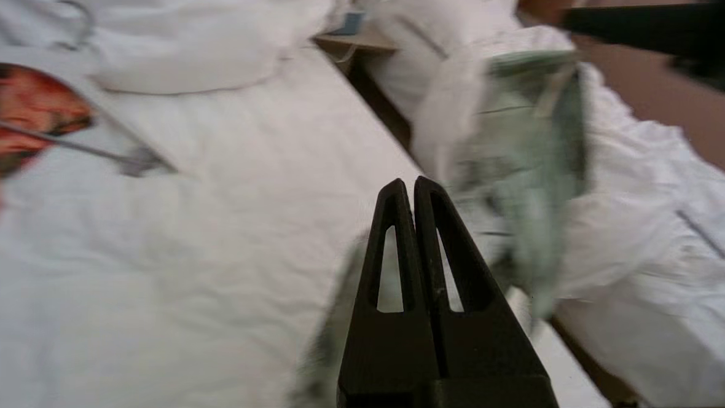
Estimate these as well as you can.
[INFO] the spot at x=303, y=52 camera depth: 115 centimetres
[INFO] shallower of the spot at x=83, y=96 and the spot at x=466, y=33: The spot at x=83, y=96
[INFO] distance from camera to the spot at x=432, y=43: 153 centimetres
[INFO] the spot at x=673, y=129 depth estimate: 136 centimetres
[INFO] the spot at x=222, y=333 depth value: 48 centimetres
